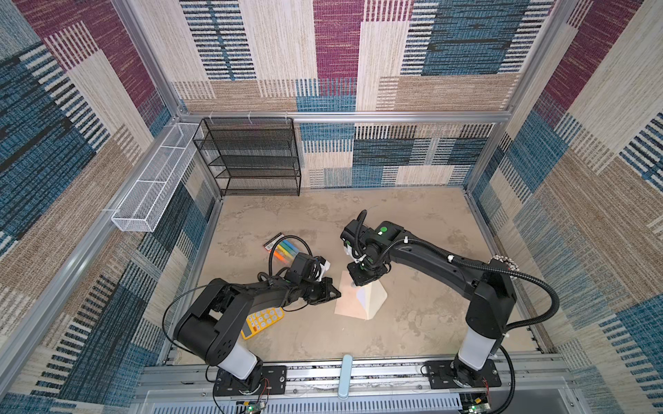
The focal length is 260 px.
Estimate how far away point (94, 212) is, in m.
0.62
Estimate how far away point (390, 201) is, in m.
1.19
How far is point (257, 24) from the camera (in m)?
0.74
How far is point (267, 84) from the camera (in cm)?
87.7
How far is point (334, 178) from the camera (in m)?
1.22
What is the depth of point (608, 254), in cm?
63.1
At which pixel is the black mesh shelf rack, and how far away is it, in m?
(246, 156), 1.112 m
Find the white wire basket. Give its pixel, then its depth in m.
(140, 210), 0.711 m
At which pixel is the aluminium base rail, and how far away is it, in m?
(406, 381), 0.750 m
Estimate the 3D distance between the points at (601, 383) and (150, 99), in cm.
150.0
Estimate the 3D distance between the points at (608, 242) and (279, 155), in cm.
106.6
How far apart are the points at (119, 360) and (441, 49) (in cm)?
126.5
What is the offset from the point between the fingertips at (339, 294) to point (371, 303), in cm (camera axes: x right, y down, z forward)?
10.7, 3.1, 0.7
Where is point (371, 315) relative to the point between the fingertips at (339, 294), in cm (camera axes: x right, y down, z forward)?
10.4, 6.1, -2.2
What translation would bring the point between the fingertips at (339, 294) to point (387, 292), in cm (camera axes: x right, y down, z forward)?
16.2, -0.8, 0.1
